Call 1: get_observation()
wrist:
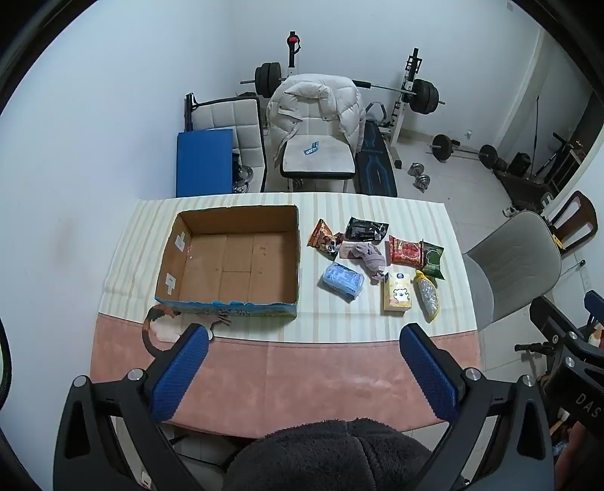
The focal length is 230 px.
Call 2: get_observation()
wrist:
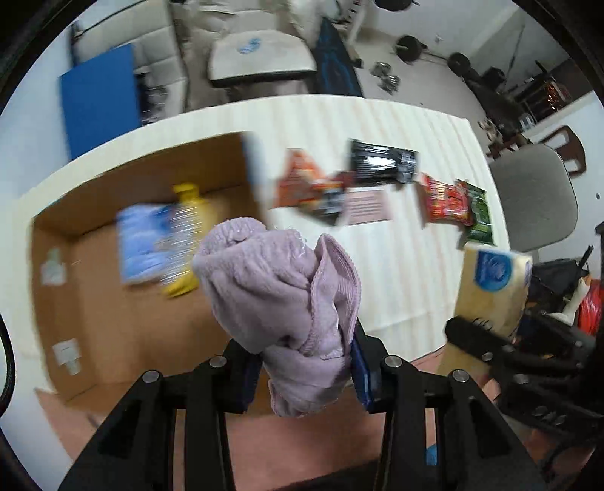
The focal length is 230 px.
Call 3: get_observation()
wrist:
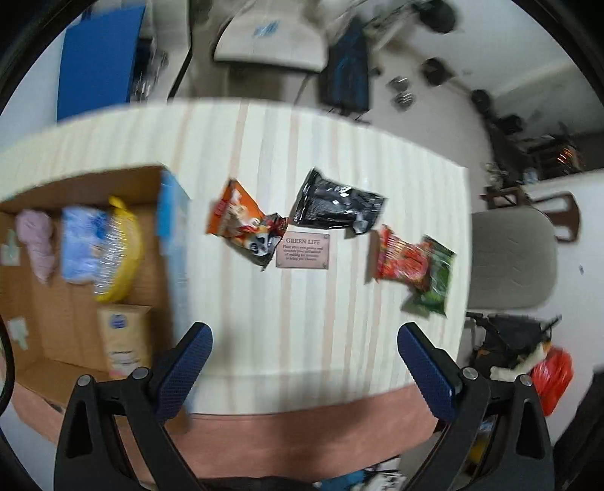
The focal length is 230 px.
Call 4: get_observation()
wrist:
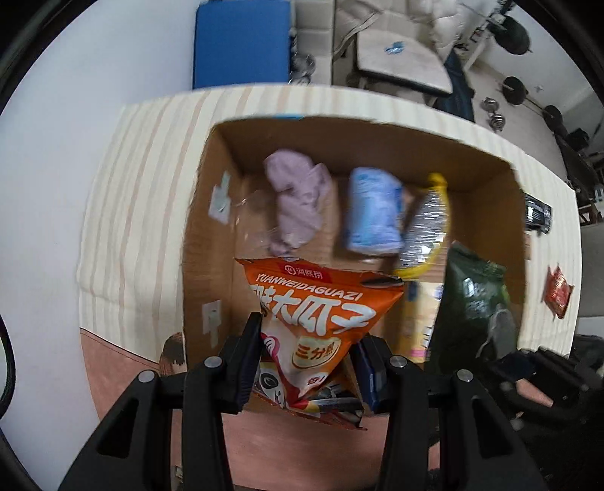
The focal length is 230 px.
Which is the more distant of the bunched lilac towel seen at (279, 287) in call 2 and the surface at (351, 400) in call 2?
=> The surface at (351, 400) in call 2.
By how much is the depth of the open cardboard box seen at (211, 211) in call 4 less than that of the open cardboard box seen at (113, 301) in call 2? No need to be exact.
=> 0.05 m.
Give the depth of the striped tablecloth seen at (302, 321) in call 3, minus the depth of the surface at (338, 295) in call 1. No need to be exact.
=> -0.26 m.
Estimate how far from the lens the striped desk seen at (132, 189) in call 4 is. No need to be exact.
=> 0.27 m.
